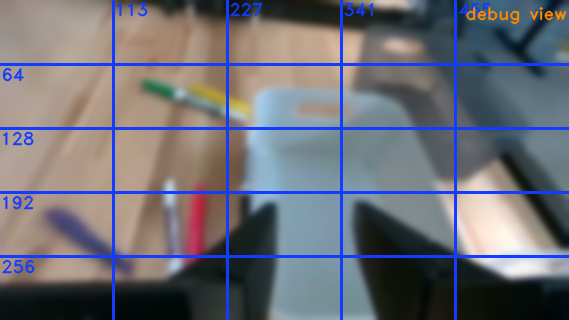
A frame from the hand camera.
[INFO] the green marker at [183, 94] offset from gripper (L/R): Left 136 millimeters
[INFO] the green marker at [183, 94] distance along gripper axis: 266 millimeters
